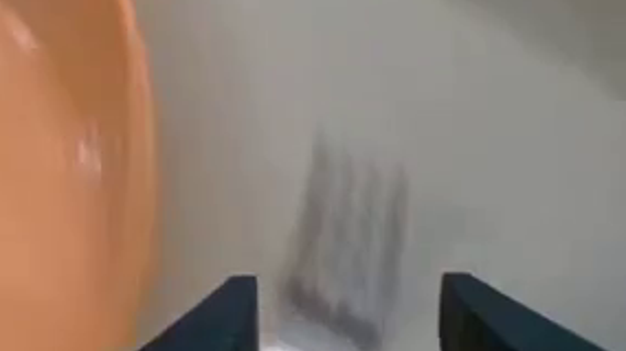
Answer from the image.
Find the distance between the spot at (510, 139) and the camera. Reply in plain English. That's 167 mm.
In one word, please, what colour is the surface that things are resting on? Grey
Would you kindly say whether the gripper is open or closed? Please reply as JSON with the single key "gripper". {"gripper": "open"}
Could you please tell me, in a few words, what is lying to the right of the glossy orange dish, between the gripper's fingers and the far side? A blurry fork
